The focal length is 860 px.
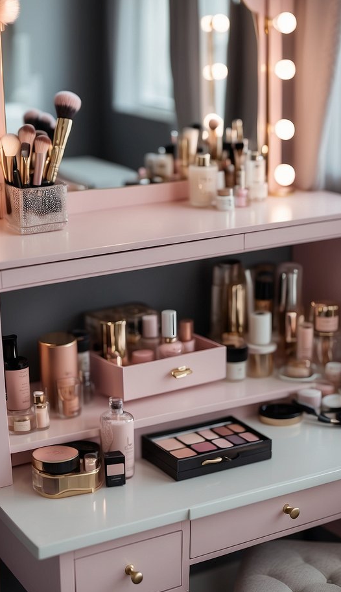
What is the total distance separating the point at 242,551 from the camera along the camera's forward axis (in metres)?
2.47

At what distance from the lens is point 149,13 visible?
196 centimetres

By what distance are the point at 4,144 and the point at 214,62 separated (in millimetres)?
597

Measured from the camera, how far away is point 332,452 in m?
1.85

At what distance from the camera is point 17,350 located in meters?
2.00

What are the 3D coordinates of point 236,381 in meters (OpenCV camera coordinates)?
(0.16, 0.21, 2.06)

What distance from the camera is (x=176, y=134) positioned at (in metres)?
2.07

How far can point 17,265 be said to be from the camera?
5.22 ft

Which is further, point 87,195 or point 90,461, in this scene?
point 87,195

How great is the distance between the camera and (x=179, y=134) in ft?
6.81

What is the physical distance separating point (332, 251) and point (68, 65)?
0.82m

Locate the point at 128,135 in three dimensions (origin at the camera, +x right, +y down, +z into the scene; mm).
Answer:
(-99, -377, 1998)

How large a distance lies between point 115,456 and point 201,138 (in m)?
0.84

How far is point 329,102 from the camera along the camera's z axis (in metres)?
2.11

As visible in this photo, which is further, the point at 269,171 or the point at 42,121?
the point at 269,171

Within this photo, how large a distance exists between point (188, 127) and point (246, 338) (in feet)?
1.78

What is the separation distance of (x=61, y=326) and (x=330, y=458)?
0.70m

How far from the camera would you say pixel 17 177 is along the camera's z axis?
1774 mm

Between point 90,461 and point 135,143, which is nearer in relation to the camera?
point 90,461

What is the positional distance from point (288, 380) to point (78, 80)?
0.86 meters

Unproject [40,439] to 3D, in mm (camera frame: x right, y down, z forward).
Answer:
(-264, 291, 1750)
